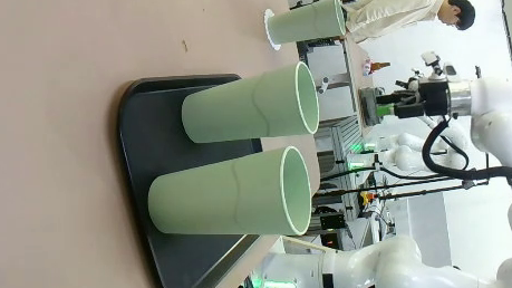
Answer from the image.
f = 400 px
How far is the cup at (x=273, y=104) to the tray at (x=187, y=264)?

8.4 inches.

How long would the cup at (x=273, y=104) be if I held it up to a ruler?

6.6 inches.

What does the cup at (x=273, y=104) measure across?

2.6 inches.

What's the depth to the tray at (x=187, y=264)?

18.1 inches.

